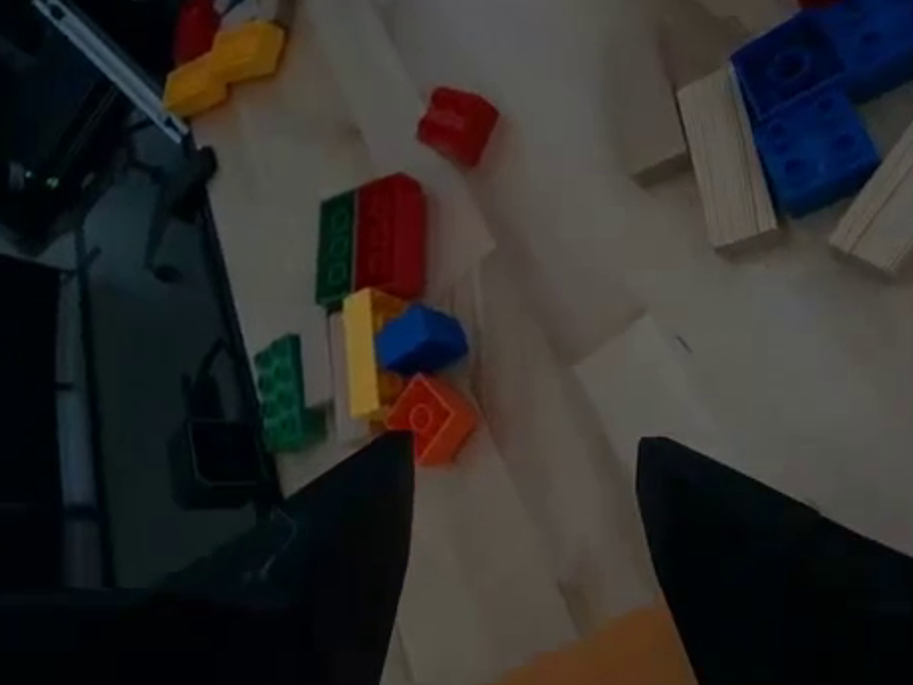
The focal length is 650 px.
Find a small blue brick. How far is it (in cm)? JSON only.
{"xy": [419, 342], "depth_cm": 30.1}
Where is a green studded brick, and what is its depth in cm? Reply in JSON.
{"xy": [336, 243], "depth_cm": 36.8}
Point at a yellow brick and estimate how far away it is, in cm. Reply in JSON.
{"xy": [372, 308], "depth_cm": 32.7}
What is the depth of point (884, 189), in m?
0.213
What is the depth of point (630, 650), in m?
0.192
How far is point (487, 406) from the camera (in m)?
0.312
